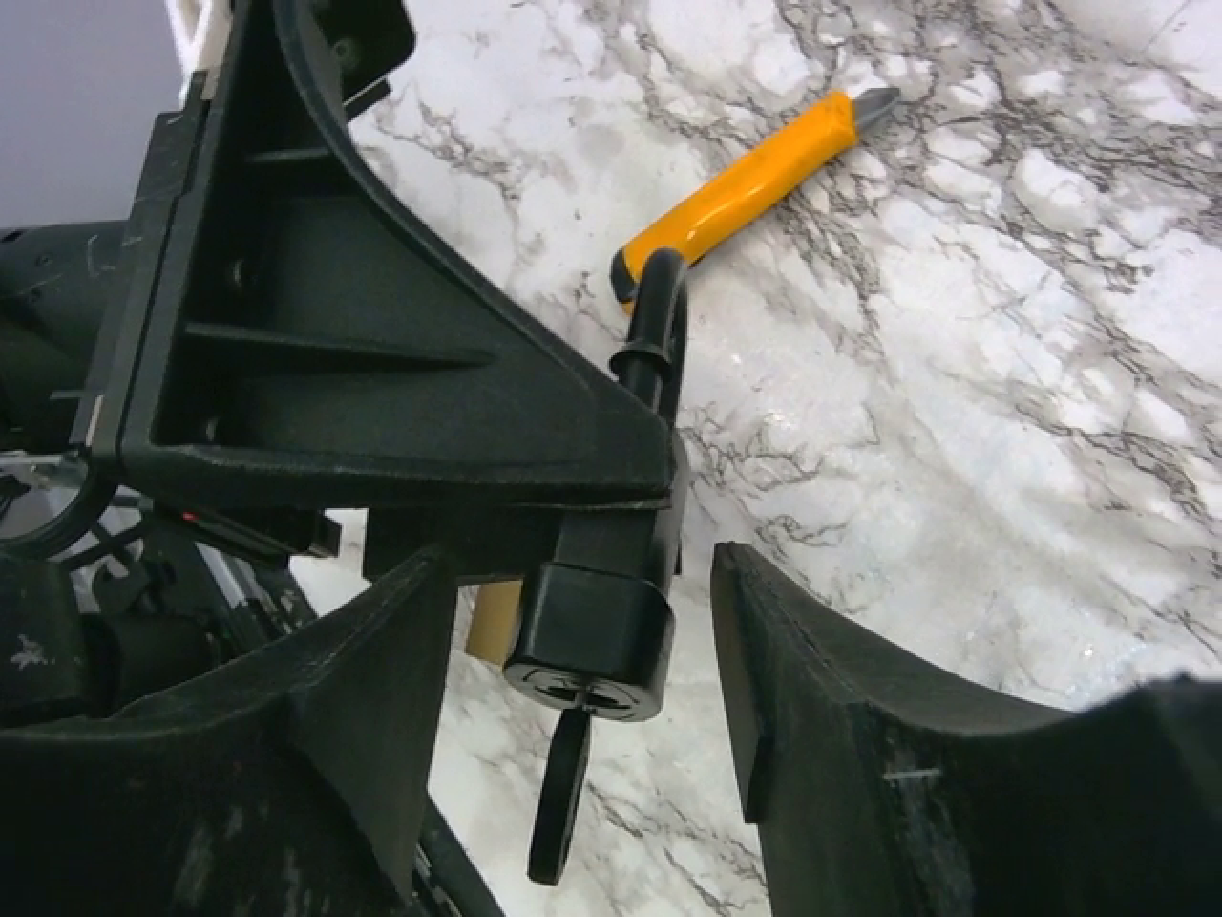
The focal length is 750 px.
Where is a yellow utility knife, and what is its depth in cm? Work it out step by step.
Location: (837, 119)
Opposite edges: (613, 289), (880, 88)
Size in the image = √((880 − 613)² + (289 − 88)²) = 334 px
Actual size ≈ 14.2 cm
Distance from the camera = focal length × actual size ÷ size in the image = 750 × 14.2 ÷ 334 = 31.9 cm
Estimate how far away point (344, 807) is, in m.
0.085
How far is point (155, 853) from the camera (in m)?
0.056
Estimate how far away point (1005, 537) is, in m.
0.271
